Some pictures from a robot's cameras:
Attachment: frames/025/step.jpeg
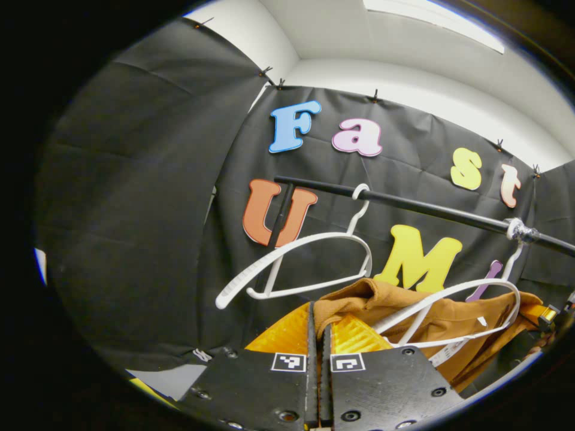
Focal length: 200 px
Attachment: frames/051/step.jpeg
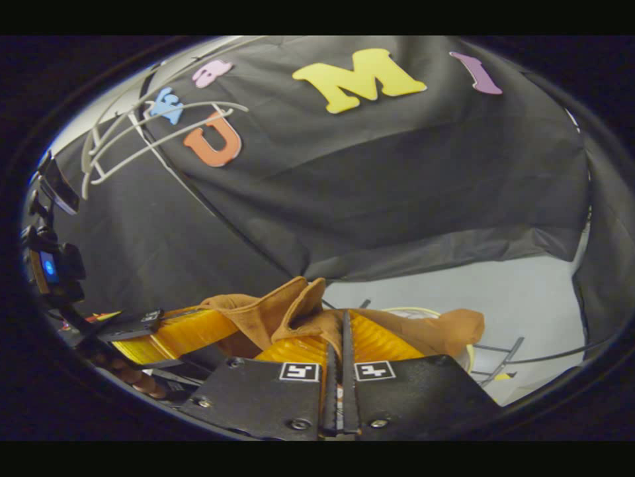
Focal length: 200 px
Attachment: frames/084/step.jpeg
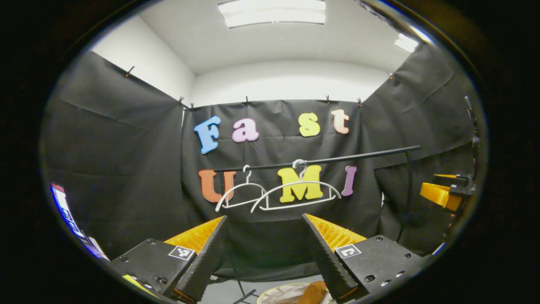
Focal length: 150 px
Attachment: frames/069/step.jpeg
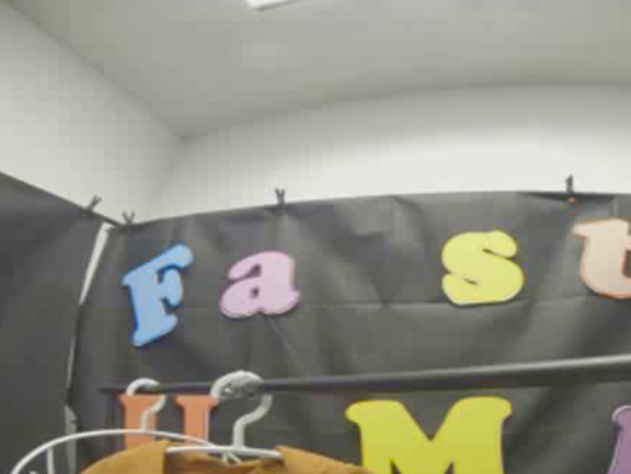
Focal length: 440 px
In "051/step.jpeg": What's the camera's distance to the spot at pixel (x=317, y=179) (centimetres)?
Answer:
roughly 79.8 cm
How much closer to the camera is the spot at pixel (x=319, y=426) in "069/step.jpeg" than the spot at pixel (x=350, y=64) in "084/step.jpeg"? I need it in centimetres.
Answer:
79.9 cm
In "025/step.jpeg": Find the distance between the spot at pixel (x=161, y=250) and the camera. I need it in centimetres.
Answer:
roughly 61.5 cm
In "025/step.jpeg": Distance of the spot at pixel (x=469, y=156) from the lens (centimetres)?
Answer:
roughly 49.3 cm
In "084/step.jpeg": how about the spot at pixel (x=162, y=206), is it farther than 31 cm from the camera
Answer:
yes
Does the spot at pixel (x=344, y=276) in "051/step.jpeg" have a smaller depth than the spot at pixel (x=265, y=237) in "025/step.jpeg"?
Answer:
no
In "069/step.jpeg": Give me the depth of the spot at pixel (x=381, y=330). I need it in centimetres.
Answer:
roughly 89.7 cm
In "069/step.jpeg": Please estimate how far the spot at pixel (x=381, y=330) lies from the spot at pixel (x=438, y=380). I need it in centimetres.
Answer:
roughly 67.5 cm
